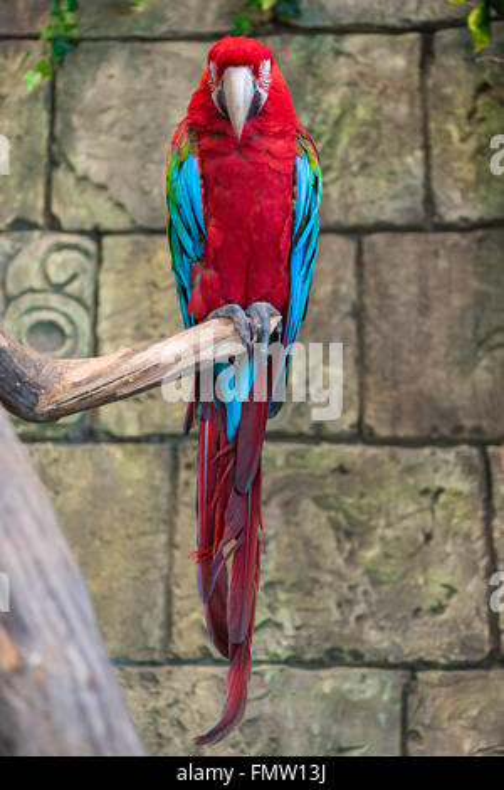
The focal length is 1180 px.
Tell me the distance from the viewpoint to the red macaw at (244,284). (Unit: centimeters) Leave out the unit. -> 146.0
